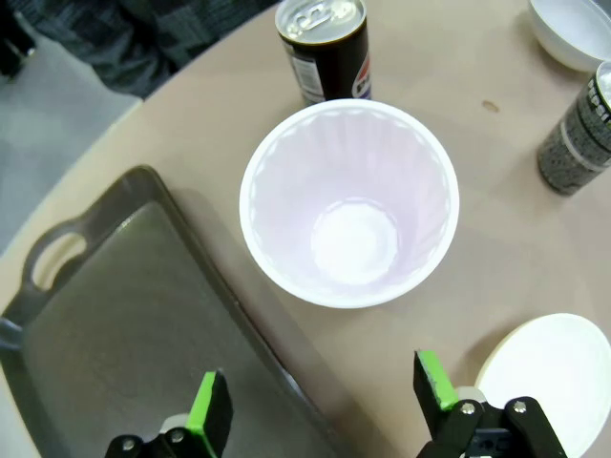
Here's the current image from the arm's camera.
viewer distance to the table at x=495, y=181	24.4 cm
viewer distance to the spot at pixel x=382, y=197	22.2 cm
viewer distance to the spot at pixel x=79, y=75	137.9 cm
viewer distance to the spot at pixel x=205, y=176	26.1 cm
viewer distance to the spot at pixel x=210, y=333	21.9 cm
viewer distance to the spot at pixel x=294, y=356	22.3 cm
